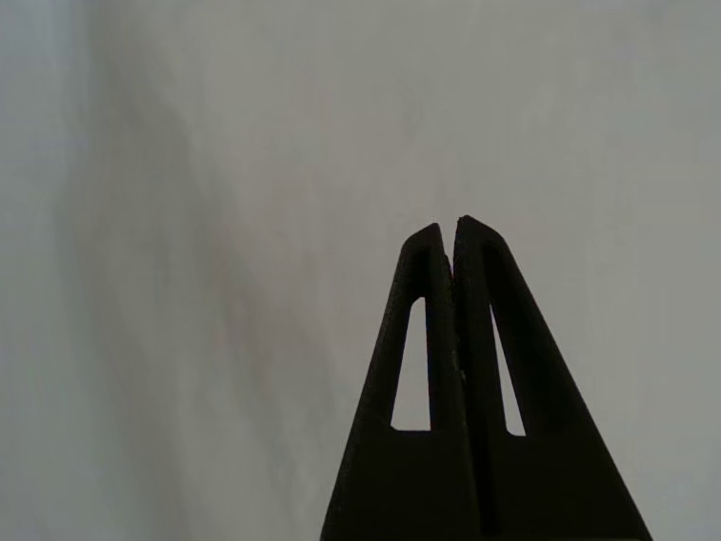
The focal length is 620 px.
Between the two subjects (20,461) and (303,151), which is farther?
(303,151)

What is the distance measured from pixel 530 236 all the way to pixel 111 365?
174 millimetres

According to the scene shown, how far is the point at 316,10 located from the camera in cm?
25.1

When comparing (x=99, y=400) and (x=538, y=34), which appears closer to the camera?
(x=99, y=400)

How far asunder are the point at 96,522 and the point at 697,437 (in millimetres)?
274

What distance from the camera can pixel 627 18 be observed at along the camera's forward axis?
33.5 cm

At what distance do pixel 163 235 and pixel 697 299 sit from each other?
26.1cm

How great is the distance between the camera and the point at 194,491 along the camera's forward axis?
189mm

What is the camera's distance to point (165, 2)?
0.23 metres

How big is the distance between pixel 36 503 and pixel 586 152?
0.26 m

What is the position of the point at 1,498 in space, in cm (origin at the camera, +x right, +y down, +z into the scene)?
(-9.5, 6.1, 17.0)

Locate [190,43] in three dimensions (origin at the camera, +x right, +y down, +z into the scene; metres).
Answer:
(-0.061, -0.082, 0.226)

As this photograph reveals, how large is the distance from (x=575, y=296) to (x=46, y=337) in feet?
0.68

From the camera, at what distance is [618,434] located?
27.7cm

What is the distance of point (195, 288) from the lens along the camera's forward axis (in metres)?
0.20

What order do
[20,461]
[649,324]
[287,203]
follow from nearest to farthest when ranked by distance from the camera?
[20,461]
[287,203]
[649,324]

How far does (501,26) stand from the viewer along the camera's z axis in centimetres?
29.4

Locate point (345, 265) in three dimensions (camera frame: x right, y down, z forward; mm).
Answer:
(-5, -2, 224)

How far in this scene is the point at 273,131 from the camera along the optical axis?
0.744 feet

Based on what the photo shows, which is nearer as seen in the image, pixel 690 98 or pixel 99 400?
pixel 99 400

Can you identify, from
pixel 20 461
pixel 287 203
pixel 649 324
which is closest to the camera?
pixel 20 461

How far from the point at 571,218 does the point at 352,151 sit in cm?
11.1

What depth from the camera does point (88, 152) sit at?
201 mm
